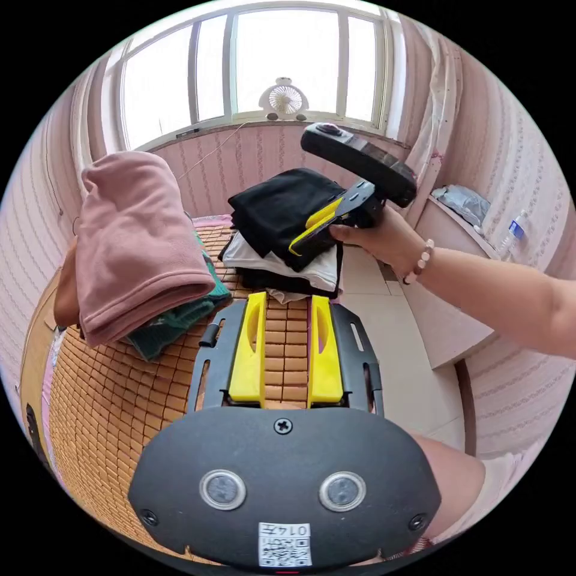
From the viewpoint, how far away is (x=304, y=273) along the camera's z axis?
0.400 metres

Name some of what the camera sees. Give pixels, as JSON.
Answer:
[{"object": "folded pink fleece", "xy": [135, 240]}, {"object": "white garment", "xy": [321, 271]}, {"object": "grey bag", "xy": [465, 201]}, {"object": "black long pants", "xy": [273, 207]}, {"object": "bottle", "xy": [511, 234]}, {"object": "small fan", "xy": [285, 99]}]
